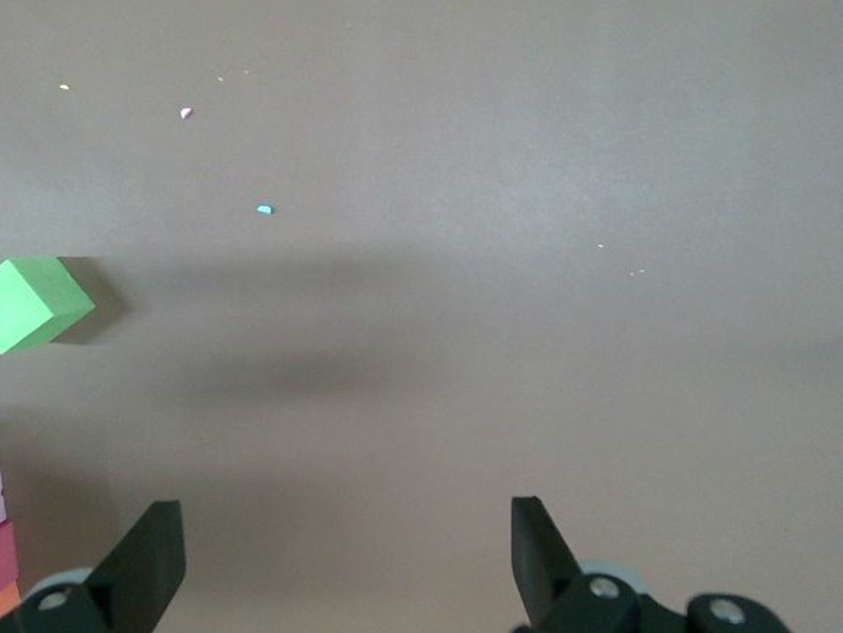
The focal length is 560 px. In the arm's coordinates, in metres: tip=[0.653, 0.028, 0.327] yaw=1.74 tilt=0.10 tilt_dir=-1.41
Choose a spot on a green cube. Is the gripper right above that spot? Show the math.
Green cube: pixel (28, 300)
Where the gripper would land: (407, 326)
Offset right in the picture ≈ -0.305 m
Offset up in the picture ≈ 0.032 m
Picture right, in the arm's axes = (cos(yaw), sin(yaw)) = (cos(1.74), sin(1.74)) = (-0.168, 0.986)
Picture up, in the arm's axes = (-sin(yaw), cos(yaw)) = (-0.986, -0.168)
Move = offset right * picture right + offset up * picture up = -0.305 * (-0.168, 0.986) + 0.032 * (-0.986, -0.168) = (0.020, -0.306) m
New position = tip + move = (0.653, 0.028) + (0.020, -0.306) = (0.673, -0.278) m
Length of the move = sqrt(0.020^2 + (-0.306)^2) = 0.307 m
Lined up (within 0.02 m)? 0.307 >= 0.02, so no
